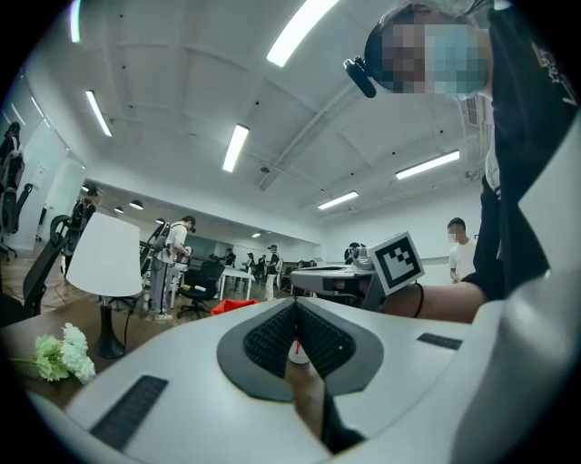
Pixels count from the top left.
[request] Which is closer to where the photo was taken from, the spot at pixel <278, 113> or the spot at pixel <306, 209>?
[reply] the spot at pixel <278, 113>
[request] Which is closer to where the photo was taken from, the spot at pixel <341, 258> or the spot at pixel <209, 277>?
[reply] the spot at pixel <209, 277>
[request] Which is closer to where the photo was taken from, the spot at pixel <187, 306> or the spot at pixel <239, 207>?
[reply] the spot at pixel <187, 306>
